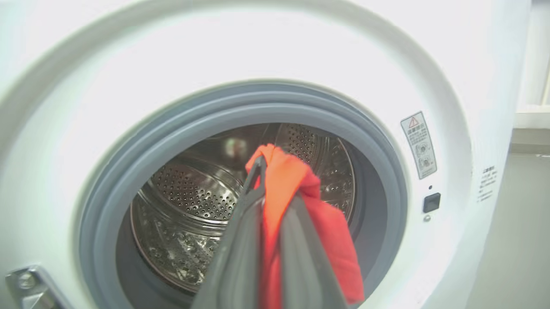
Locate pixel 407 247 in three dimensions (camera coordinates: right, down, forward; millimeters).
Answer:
(170, 121, 276)

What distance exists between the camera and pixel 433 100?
20.6 centimetres

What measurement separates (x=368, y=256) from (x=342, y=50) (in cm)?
27.7

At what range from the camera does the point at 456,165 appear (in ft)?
0.794

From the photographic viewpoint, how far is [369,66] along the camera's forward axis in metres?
0.180

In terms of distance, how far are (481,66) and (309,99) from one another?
0.164m

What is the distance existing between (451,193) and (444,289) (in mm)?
144

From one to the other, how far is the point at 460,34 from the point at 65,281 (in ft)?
1.336

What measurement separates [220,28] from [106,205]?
16.6 cm

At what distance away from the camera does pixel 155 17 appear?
0.129 metres

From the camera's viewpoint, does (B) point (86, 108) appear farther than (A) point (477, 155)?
No

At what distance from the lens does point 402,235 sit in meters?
0.264

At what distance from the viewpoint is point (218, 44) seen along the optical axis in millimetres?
152

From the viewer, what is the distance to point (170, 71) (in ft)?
0.500

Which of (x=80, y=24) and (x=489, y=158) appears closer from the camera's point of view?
(x=80, y=24)

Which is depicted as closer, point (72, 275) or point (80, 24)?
point (80, 24)

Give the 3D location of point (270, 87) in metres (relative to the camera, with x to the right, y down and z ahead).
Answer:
(-0.004, -0.054, 0.171)

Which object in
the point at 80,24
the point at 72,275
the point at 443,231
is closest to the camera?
the point at 80,24

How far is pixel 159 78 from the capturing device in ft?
0.501

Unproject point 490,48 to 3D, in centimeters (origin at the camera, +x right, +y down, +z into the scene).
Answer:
(19.5, -9.6, 18.1)

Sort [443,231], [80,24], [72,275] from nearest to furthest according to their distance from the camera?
[80,24]
[72,275]
[443,231]

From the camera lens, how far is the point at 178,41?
14.5cm

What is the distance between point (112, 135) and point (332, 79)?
0.588ft
